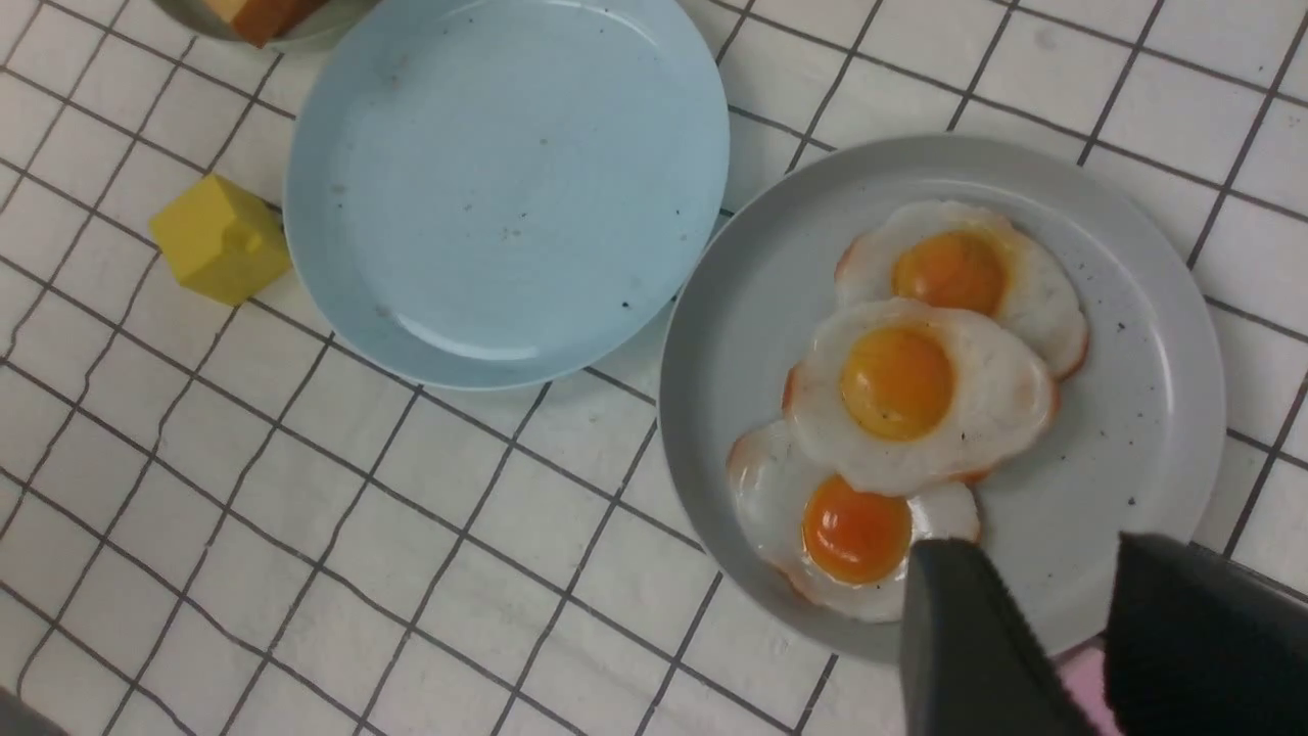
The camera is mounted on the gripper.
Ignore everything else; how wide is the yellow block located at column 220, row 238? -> 4.7 cm.
